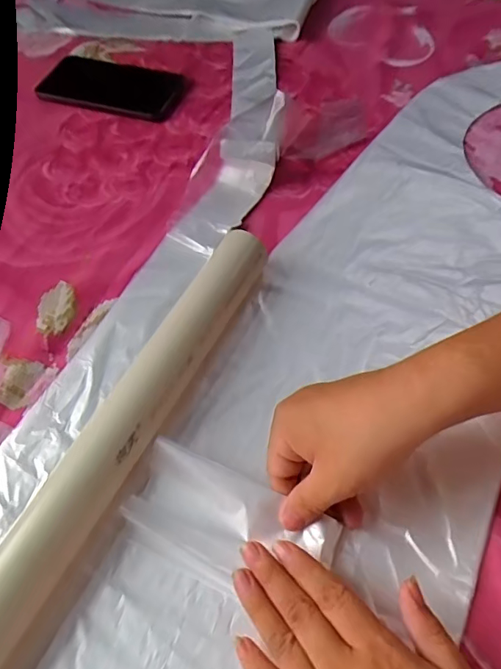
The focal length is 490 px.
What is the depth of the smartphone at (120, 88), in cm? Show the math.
Edges: (47, 75), (181, 102)
True size parallel to the image plane: about 15.5 cm
Apparent size = sqrt((181 - 47)^2 + (102 - 75)^2) = 137 px
Depth = focal length * true size / apparent size = 490 * 15.5 / 137 = 55.4 cm
